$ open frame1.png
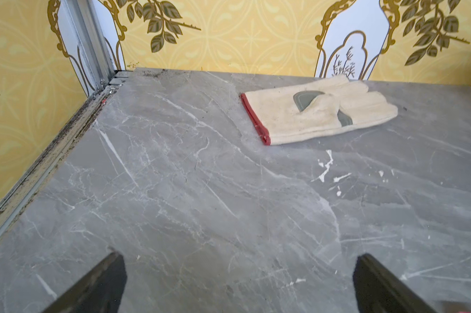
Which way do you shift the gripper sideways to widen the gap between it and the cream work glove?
left
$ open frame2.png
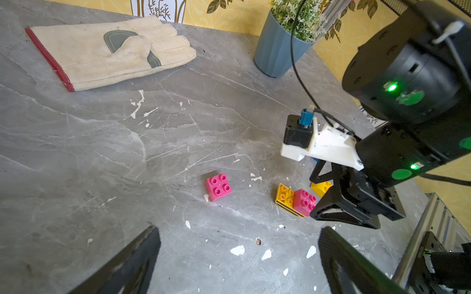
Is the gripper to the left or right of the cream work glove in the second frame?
right
